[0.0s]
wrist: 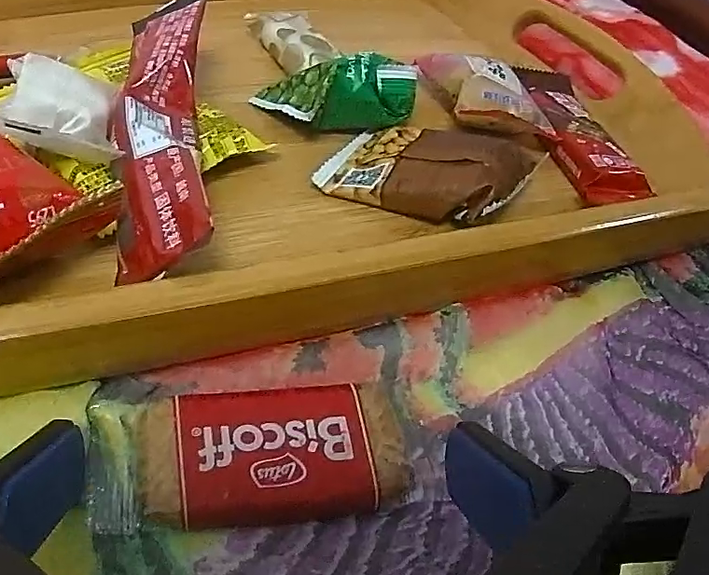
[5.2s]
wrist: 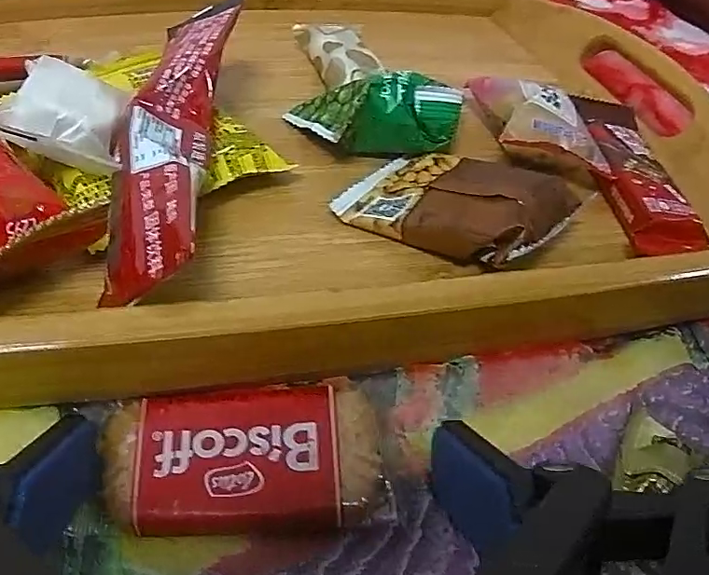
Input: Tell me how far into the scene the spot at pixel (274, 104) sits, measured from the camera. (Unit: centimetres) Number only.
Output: 27.0
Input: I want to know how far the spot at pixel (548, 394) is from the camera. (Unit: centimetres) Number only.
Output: 18.5
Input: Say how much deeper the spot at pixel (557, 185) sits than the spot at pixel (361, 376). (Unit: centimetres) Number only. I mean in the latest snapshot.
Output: 3.8
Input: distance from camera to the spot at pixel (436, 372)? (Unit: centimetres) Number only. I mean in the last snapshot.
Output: 18.3
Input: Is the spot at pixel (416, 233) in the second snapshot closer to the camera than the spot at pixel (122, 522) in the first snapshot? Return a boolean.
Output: False
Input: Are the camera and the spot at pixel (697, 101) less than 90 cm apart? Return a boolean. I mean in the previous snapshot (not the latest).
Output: True
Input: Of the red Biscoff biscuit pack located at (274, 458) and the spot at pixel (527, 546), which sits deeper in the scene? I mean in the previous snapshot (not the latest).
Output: red Biscoff biscuit pack located at (274, 458)
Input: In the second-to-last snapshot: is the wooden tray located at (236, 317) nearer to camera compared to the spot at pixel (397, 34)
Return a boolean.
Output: True
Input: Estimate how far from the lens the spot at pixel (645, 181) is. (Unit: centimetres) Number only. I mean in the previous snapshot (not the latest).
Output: 25.8
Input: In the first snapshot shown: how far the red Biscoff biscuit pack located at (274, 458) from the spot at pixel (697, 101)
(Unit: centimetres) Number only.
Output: 39.0
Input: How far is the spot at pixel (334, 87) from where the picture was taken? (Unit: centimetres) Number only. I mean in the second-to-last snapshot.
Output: 24.7
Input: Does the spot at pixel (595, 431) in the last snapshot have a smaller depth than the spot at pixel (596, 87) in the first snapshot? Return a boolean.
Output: True
